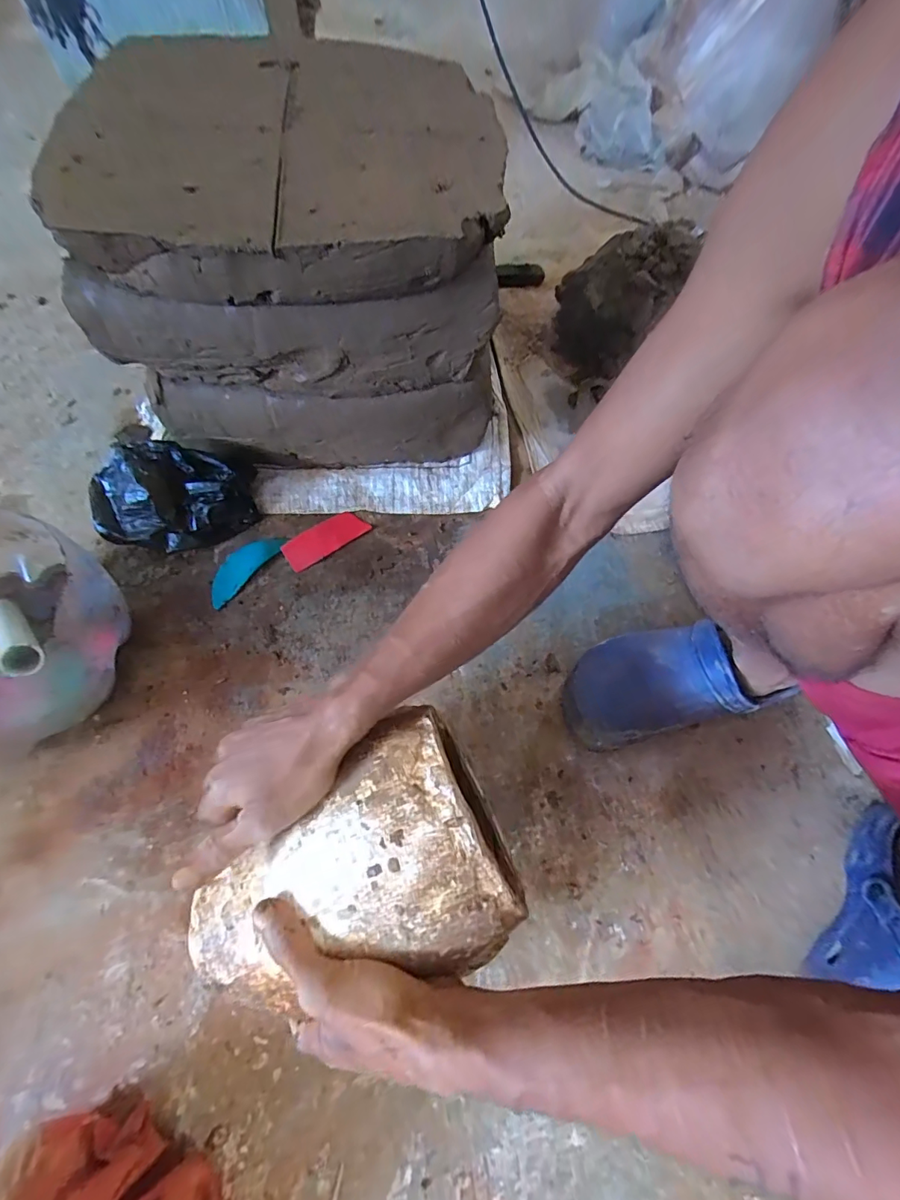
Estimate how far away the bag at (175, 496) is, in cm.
57.6
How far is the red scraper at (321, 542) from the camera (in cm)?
60.6
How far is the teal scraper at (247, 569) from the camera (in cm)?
58.6
